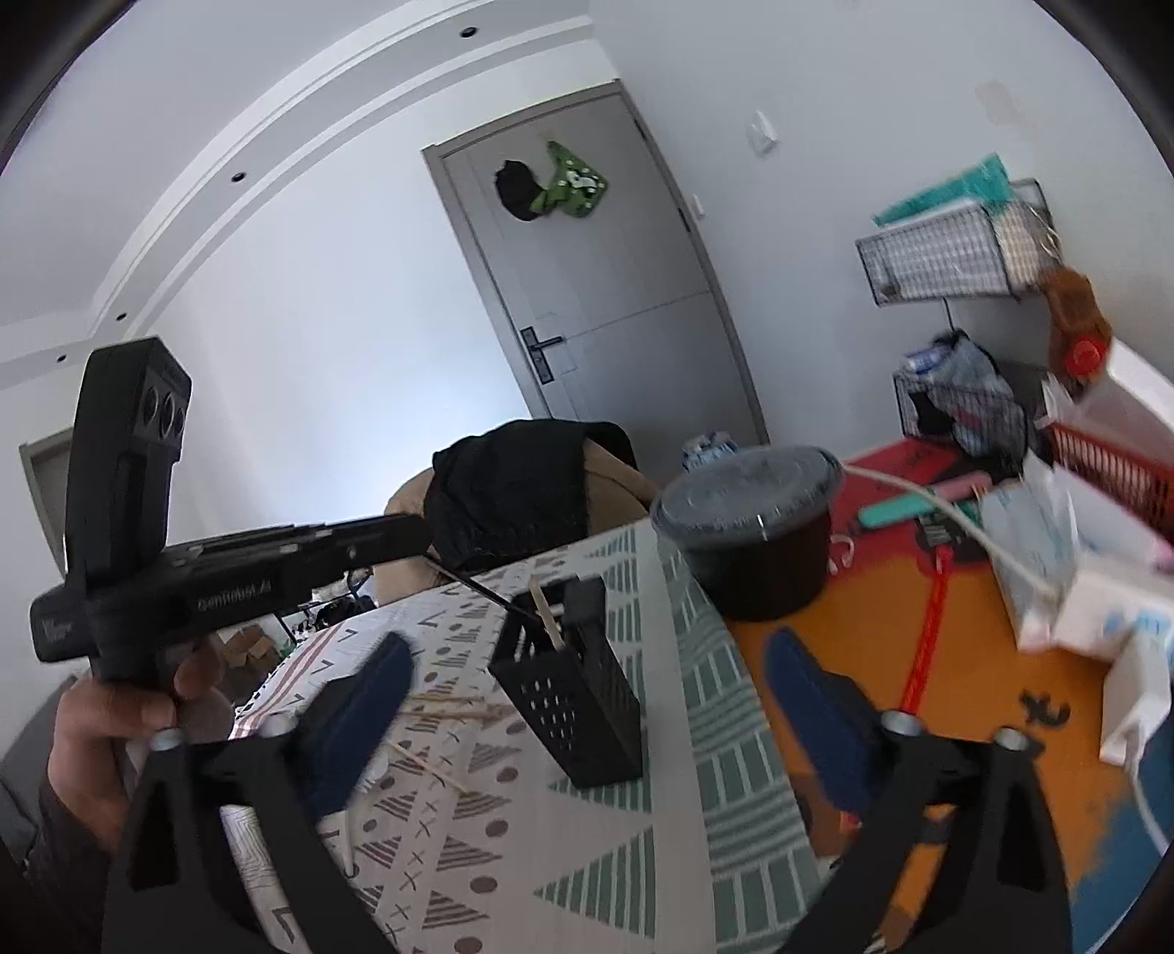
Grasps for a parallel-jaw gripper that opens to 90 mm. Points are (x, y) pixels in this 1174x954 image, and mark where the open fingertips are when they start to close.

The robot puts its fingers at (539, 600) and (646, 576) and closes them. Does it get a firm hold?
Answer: No

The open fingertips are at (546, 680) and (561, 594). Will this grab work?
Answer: No

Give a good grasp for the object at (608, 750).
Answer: [[481, 643], [613, 622]]

